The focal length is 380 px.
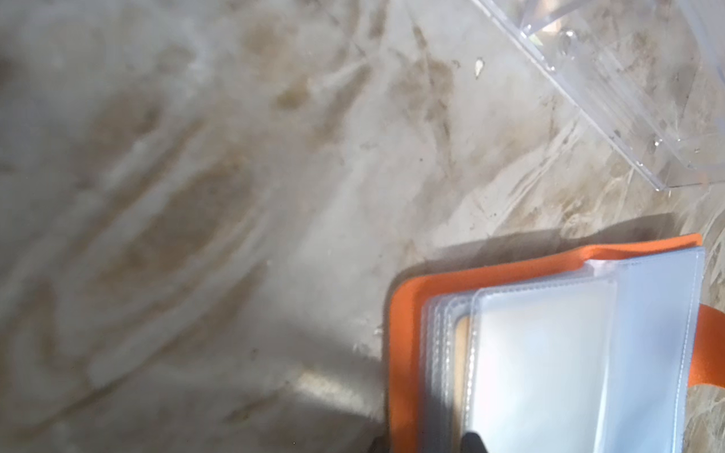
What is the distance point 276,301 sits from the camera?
8.1 cm

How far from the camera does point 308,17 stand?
7.8 cm

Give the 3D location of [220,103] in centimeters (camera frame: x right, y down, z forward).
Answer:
(-2.4, -2.0, 7.3)

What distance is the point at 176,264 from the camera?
0.073 meters

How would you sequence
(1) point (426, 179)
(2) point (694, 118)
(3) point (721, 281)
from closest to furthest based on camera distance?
1. (1) point (426, 179)
2. (2) point (694, 118)
3. (3) point (721, 281)

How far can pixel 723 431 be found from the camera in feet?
0.716

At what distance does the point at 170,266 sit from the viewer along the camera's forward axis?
0.240 ft

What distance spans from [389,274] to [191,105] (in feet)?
0.164

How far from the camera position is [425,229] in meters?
0.094

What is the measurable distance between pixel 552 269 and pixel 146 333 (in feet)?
0.330

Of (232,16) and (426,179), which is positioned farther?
(426,179)

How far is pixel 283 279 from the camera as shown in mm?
81

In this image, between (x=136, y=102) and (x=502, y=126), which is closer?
(x=136, y=102)

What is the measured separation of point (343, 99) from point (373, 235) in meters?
0.028

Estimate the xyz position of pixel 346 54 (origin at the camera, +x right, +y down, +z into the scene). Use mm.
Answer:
(-2, -33, 82)

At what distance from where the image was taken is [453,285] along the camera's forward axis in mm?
94

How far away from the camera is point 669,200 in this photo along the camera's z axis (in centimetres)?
14.7

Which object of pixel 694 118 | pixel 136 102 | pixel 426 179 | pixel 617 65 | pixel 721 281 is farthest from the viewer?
pixel 721 281

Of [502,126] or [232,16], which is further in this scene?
[502,126]

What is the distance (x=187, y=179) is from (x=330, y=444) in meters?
0.062

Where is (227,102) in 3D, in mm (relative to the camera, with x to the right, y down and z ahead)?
(-23, -20, 74)

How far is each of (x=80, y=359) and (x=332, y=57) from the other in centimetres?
6.5

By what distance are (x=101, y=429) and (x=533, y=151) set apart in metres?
0.113
